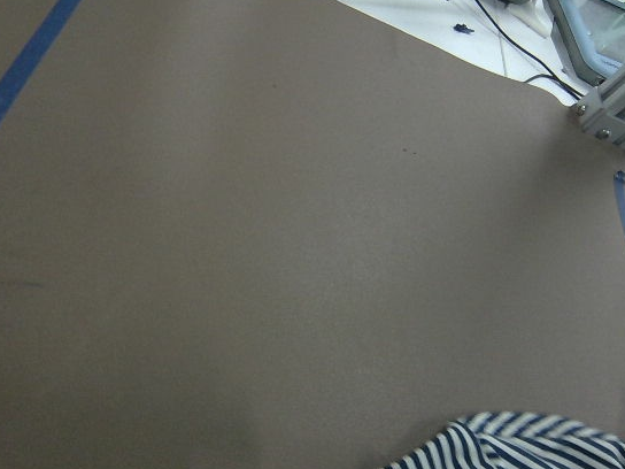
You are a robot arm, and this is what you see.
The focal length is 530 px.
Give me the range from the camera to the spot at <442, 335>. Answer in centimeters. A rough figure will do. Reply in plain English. The camera is separated from the spot at <442, 335> by 27 centimeters.
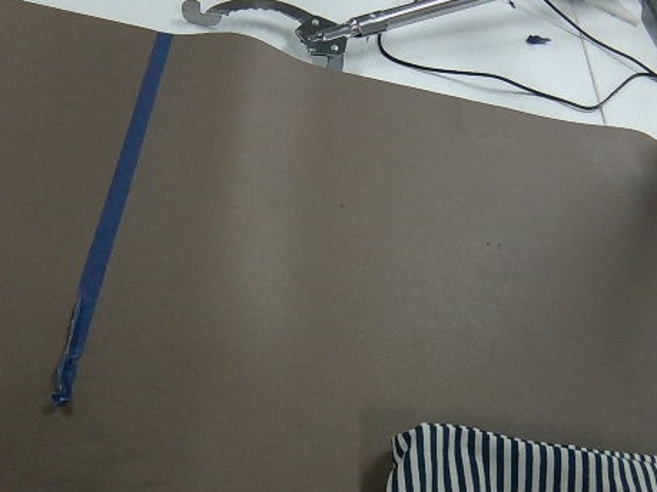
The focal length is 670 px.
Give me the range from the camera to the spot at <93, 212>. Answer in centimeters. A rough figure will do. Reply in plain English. The camera is separated from the spot at <93, 212> by 35 centimeters.
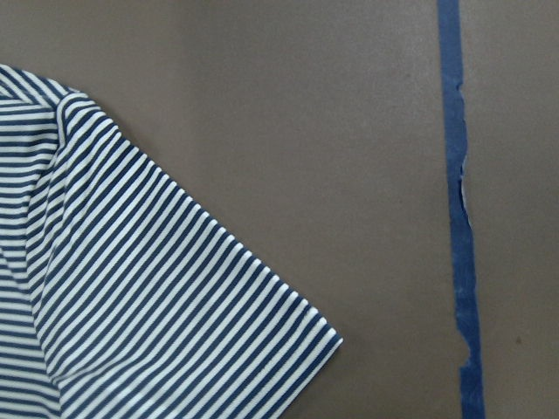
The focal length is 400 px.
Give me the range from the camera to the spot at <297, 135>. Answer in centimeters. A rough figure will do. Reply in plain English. The camera is separated from the spot at <297, 135> by 21 centimeters.
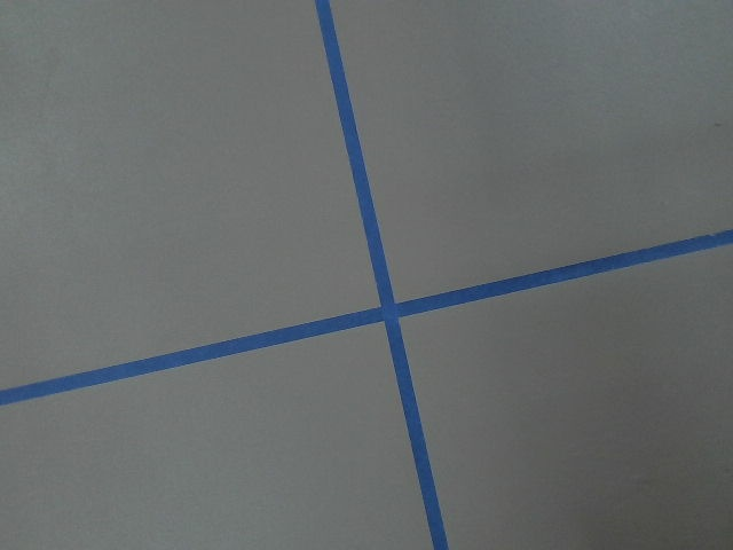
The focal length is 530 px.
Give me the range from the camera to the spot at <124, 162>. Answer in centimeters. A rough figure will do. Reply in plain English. The camera is separated from the spot at <124, 162> by 37 centimeters.
